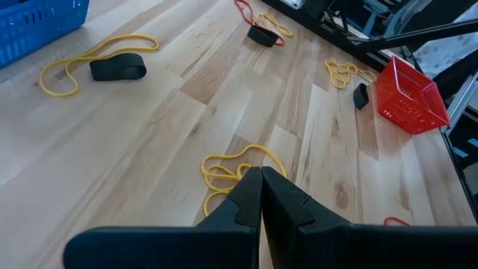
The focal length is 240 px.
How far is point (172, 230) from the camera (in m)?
0.035
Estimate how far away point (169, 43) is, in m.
0.332
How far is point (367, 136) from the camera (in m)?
0.394
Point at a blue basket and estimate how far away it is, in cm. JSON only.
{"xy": [37, 21], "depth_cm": 22.3}
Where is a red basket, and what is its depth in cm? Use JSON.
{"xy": [411, 101], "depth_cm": 41.3}
